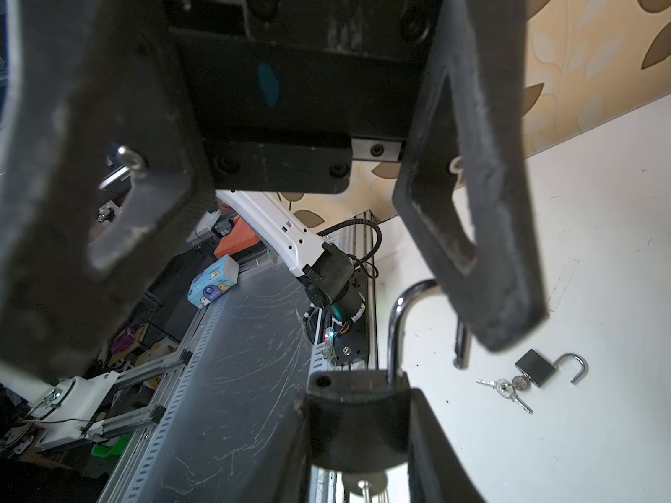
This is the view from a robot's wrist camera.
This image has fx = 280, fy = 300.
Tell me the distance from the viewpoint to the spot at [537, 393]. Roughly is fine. The depth is 31 centimetres.
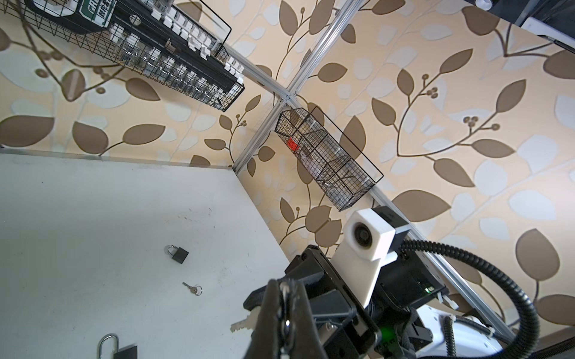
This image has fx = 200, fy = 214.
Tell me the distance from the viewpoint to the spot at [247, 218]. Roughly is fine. The depth is 79 centimetres.
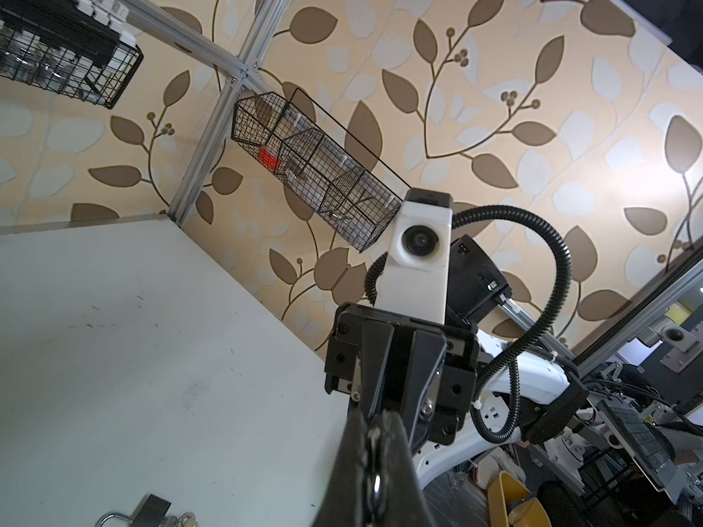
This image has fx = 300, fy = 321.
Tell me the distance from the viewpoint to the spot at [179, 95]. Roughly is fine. The depth is 67 centimetres.
